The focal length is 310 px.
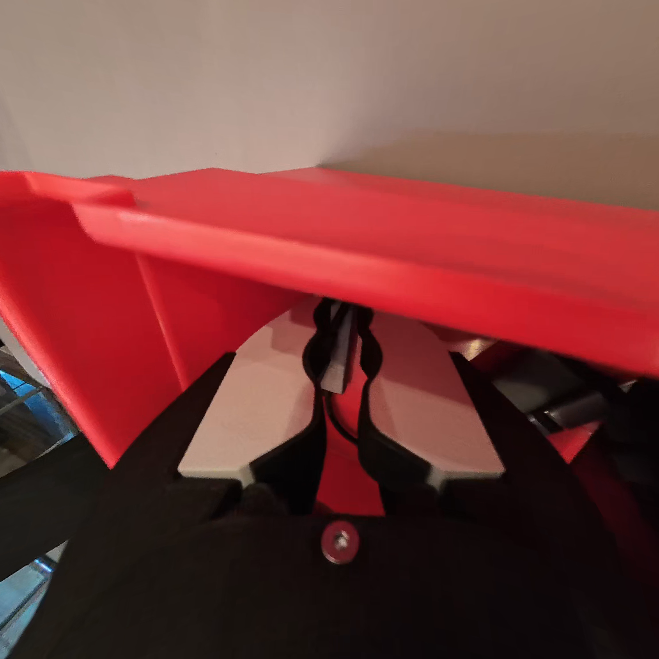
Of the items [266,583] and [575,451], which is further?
[575,451]

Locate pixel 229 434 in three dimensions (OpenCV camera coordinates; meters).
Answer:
(-0.022, 0.023, 0.071)

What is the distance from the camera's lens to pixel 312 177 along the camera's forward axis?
0.097m

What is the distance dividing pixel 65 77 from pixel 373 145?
0.509 ft

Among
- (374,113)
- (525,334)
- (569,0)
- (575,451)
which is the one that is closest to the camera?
(525,334)

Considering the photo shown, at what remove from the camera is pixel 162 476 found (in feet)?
0.210

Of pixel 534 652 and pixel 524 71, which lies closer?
pixel 534 652

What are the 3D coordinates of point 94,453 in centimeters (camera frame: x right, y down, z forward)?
(-55.2, 29.1, 77.6)

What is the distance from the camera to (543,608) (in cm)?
4.2

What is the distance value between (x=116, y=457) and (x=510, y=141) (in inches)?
5.88

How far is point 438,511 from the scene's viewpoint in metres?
0.057

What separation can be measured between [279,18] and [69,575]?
15.2 cm

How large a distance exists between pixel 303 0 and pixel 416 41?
0.039 meters

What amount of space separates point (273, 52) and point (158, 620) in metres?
0.150

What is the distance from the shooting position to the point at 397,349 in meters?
0.094

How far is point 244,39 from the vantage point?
0.110 m

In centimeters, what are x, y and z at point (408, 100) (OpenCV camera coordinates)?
(2.6, -7.5, 9.9)

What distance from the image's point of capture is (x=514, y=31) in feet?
0.266

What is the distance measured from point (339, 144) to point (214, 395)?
0.323 ft

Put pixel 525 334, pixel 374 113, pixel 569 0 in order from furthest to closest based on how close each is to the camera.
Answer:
pixel 374 113, pixel 569 0, pixel 525 334

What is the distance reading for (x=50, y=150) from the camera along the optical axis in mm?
184

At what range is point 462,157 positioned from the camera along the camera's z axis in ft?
0.334

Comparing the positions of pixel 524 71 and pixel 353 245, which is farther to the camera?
pixel 524 71
